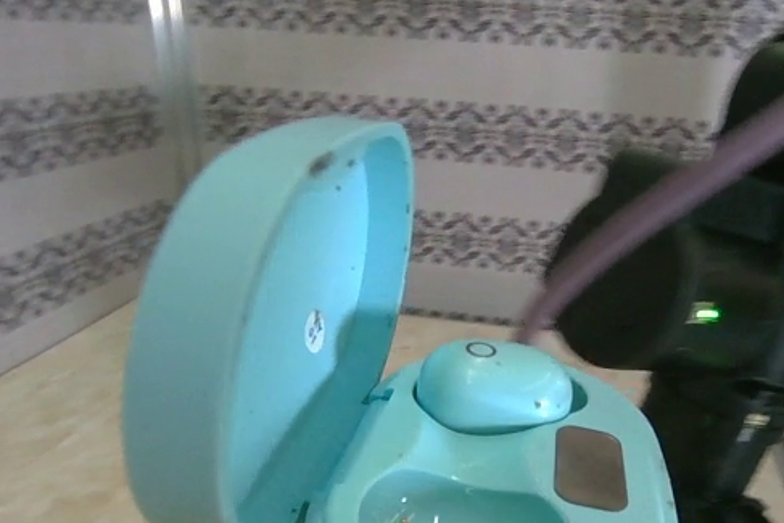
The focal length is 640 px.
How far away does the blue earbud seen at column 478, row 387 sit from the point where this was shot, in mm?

82 mm.

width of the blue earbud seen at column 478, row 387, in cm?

About 2.1 cm, judging by the image.

